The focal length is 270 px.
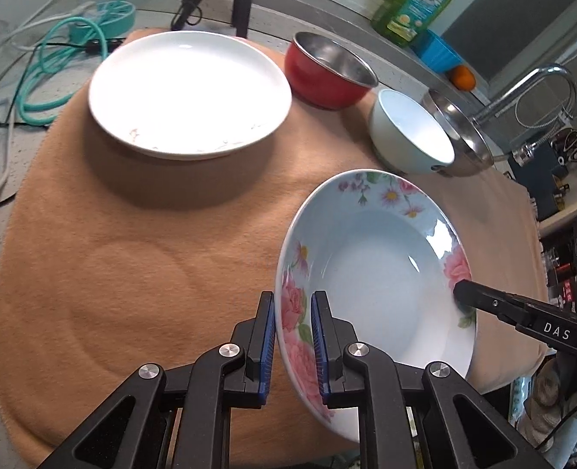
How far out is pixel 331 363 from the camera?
0.074 metres

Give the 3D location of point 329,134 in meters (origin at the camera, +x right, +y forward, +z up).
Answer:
(0.043, 0.261, 0.105)

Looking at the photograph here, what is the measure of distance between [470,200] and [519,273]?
0.697 feet

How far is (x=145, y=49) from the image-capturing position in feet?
0.608

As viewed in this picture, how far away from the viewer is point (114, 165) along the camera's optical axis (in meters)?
0.162

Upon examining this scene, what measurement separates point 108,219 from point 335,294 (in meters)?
0.156

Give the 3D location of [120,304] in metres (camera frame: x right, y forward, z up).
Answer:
(-0.104, 0.136, -0.044)

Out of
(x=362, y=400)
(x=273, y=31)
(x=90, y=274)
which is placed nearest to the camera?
(x=362, y=400)

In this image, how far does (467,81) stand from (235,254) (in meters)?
0.646

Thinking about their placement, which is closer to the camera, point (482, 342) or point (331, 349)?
point (331, 349)

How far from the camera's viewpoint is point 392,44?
39.6 cm

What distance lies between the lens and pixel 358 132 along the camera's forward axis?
285mm

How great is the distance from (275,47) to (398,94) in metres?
0.238

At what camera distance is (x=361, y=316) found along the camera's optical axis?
0.158 meters

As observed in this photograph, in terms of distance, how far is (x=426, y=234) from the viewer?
0.186m

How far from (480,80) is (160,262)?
2.990 ft

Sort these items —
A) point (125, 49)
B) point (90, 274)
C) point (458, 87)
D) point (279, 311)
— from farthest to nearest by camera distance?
point (458, 87), point (125, 49), point (90, 274), point (279, 311)

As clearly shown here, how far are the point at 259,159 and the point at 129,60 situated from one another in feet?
0.541

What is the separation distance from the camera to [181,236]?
16.8cm

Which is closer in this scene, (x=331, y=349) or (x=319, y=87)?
(x=331, y=349)

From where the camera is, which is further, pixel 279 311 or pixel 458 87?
pixel 458 87

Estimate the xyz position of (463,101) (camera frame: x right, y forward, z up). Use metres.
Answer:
(0.422, 0.476, 0.319)

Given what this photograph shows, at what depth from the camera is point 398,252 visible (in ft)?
0.593
